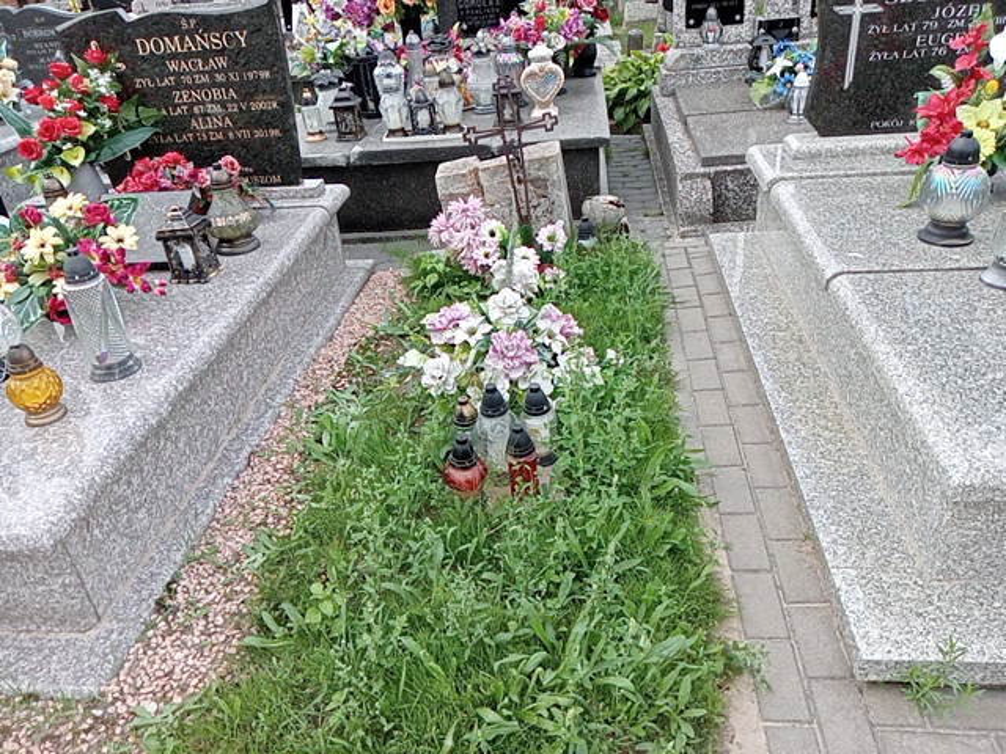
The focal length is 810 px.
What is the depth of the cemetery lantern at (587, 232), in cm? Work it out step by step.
Edges: (587, 217), (586, 247)
Physical size ≈ 13.3 cm
Apparent size = sqrt((587 - 586)^2 + (247 - 217)^2) = 30 px
Depth = focal length * physical size / apparent size = 810 * 13.3 / 30 = 359.1 cm
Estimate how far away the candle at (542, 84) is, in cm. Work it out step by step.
Edges: (546, 45), (532, 119)
Physical size ≈ 38.1 cm
Apparent size = sqrt((546 - 532)^2 + (119 - 45)^2) = 75 px
Depth = focal length * physical size / apparent size = 810 * 38.1 / 75 = 411.5 cm
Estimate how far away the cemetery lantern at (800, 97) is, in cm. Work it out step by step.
Edges: (803, 64), (793, 122)
Physical size ≈ 30.5 cm
Apparent size = sqrt((803 - 793)^2 + (122 - 64)^2) = 59 px
Depth = focal length * physical size / apparent size = 810 * 30.5 / 59 = 418.7 cm
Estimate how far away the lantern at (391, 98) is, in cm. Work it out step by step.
Edges: (386, 49), (395, 135)
Physical size ≈ 41.8 cm
Apparent size = sqrt((395 - 386)^2 + (135 - 49)^2) = 86 px
Depth = focal length * physical size / apparent size = 810 * 41.8 / 86 = 393.7 cm
